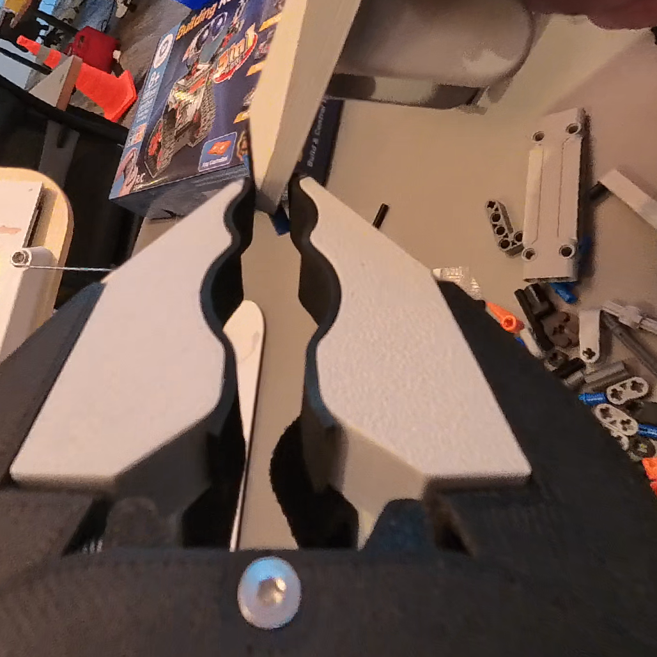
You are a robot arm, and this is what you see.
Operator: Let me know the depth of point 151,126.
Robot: 52.0 cm.
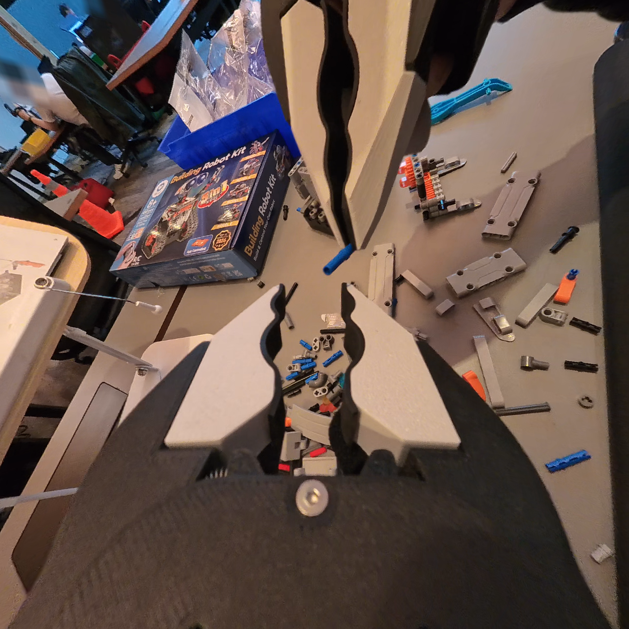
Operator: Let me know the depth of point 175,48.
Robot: 170.3 cm.
